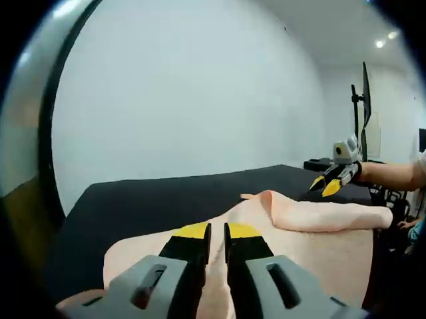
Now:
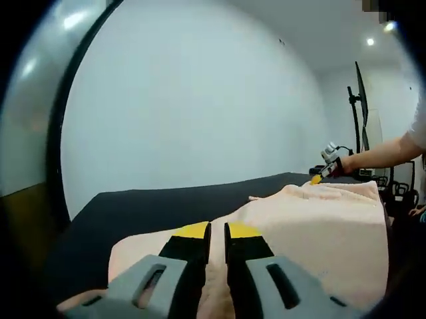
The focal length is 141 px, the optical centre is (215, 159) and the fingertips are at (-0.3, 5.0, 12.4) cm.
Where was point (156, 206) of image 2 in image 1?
[148, 201]
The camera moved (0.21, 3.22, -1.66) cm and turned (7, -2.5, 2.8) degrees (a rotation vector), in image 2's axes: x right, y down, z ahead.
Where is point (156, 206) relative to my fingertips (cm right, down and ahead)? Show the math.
Same point in image 1: (148, 201)
Lens distortion: significant, but it mostly cancels in the depth
With the camera's turn undone = (148, 201) rotated by (-7, 2.5, -2.8) degrees = (155, 223)
Shift in y = 223 − 206 = 17 px
Pixels from centre = 223 − 159 = 64 px
Depth = (focal length × move down − pixels from centre × move ahead) / shift = (141 × 3.22 − 64 × (-1.66)) / 17 = (454.02 − (-106.24)) / 17 = 560.26 / 17 = 33.0 cm
Right of the camera ≈ -15.3 cm
Down from the camera ≈ 12.1 cm
From the fingertips = (right, down, depth) − fingertips = (-15.3, 12.1, 33.0) − (-0.3, 5.0, 12.4) = (-15.0, 7.1, 20.6) cm
Between the fingers? no
